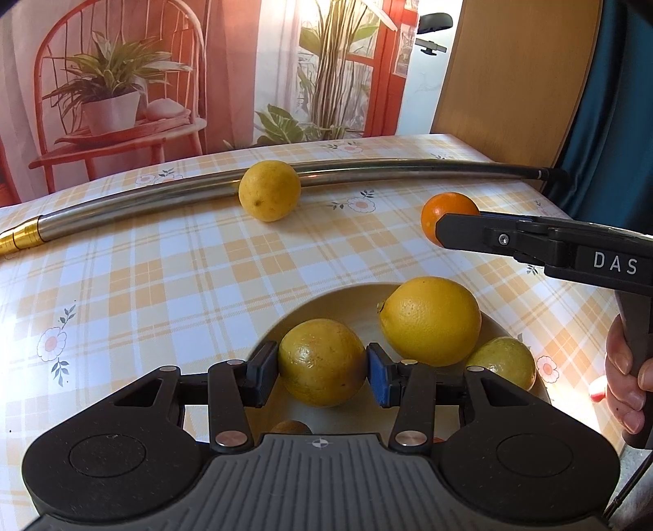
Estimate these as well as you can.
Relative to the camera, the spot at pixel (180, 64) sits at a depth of 472 mm.
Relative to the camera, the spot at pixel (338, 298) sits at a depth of 192 mm.
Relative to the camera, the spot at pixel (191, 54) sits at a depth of 465 mm.
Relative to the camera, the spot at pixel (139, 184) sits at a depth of 316 mm.
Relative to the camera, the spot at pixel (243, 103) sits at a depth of 597 mm.
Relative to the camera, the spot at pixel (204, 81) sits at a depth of 524 mm.
